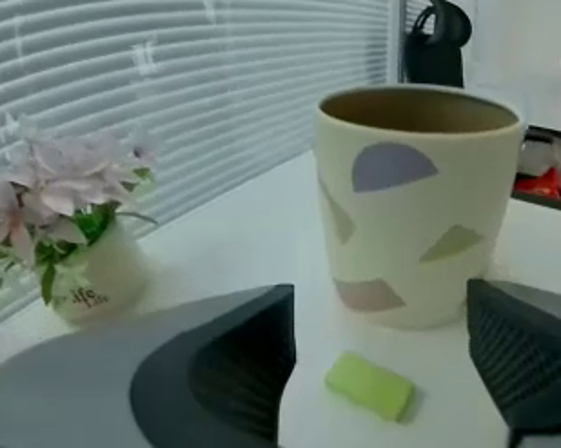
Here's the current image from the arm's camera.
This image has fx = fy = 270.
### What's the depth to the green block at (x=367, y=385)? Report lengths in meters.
0.19 m

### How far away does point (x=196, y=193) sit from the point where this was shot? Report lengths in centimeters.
47 cm

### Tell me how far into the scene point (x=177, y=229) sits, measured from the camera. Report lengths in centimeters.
43 cm

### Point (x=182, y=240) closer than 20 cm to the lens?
No

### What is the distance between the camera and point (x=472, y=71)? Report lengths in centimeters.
113 cm

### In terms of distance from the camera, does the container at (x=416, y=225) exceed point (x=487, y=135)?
Yes

